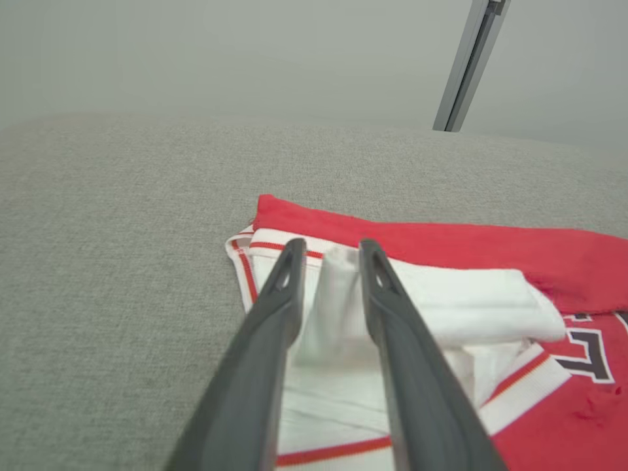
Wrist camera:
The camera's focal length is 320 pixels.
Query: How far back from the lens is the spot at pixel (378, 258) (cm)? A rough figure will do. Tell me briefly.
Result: Maybe 9 cm.
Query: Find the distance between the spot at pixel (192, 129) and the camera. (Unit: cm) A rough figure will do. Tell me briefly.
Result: Looks like 34 cm.
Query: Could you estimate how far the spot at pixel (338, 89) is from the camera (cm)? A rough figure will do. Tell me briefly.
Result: Looks like 64 cm.
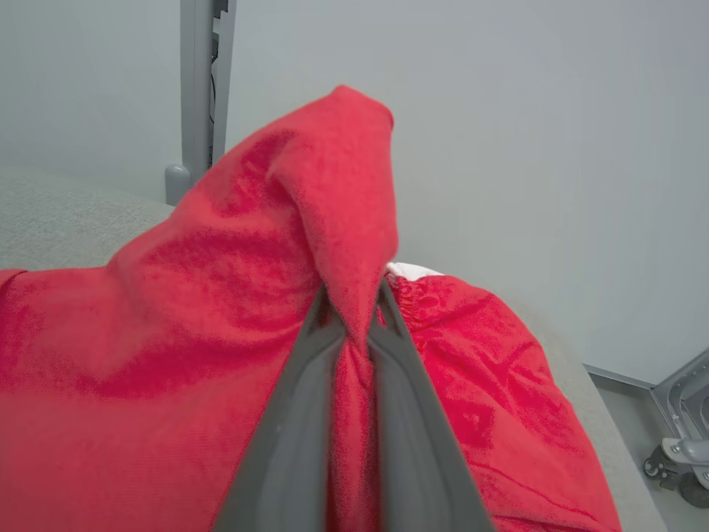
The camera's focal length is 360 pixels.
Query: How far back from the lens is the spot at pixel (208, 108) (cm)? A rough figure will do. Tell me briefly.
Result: Maybe 51 cm.
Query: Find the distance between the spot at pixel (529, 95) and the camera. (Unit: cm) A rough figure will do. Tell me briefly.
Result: Looks like 47 cm.
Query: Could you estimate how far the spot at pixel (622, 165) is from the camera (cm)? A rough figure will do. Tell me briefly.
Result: Looks like 52 cm.
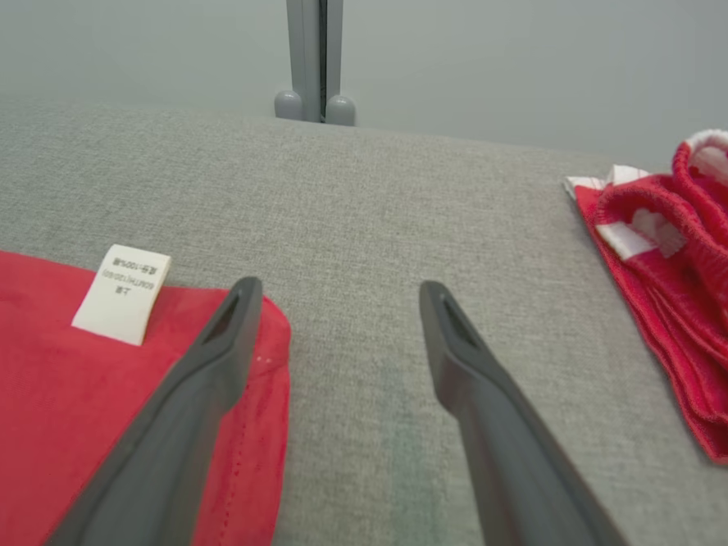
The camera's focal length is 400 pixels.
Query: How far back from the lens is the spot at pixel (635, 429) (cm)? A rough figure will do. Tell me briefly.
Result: Maybe 13 cm.
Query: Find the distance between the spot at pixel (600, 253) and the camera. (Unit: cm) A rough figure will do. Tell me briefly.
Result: Looks like 19 cm.
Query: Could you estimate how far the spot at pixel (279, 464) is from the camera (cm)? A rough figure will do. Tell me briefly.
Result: Looks like 11 cm.
